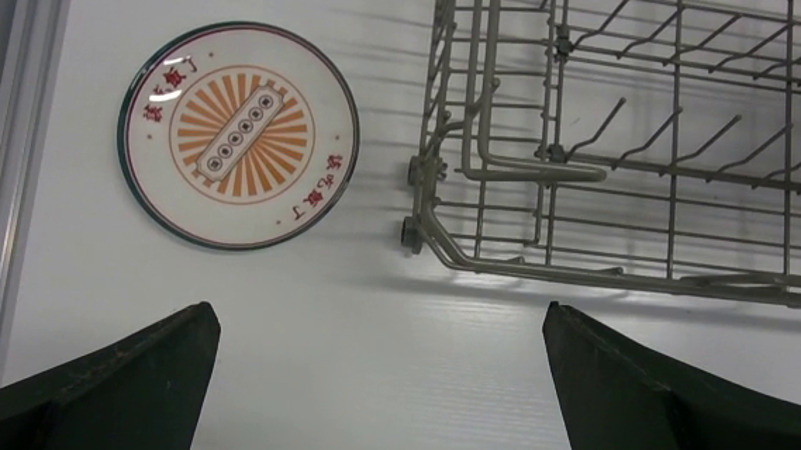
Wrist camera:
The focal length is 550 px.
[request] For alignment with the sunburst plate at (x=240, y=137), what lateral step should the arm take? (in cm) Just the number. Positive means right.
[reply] -13.1
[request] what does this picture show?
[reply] it shows a decorated plate beside a grey wire rack on a light surface, with two dark gripper fingers at the bottom edge.
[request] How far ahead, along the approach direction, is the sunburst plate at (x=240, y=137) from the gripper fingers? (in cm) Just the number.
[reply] 29.3
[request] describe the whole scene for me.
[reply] a round plate with a dark green rim, an orange sunburst design and red characters lies on a pale, smooth surface. to its right is part of a grey wire dish rack with rows of prongs. two dark gripper fingers reach in from the bottom of the photo.
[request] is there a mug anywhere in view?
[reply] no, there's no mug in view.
